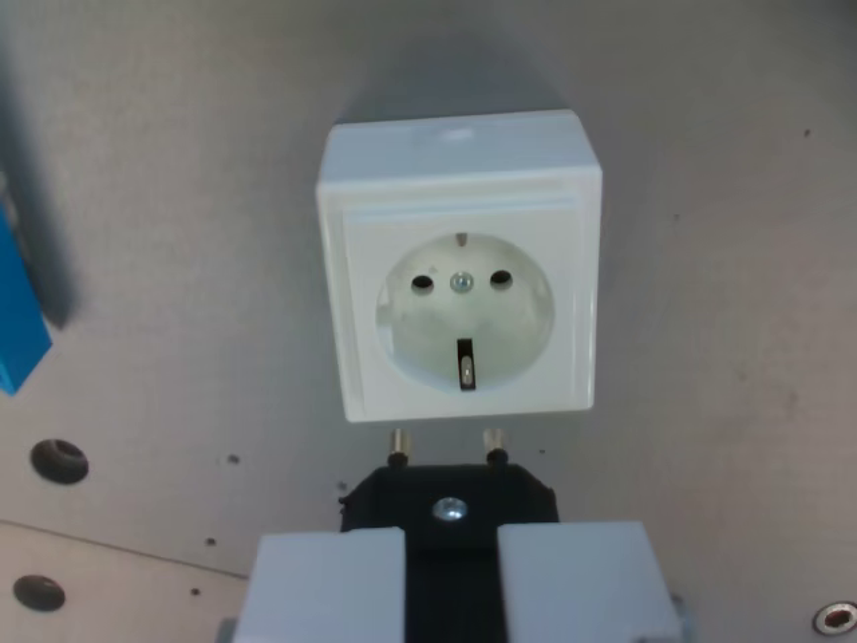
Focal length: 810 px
The width across the white socket at pixel (459,221) works out to 59 millimetres.
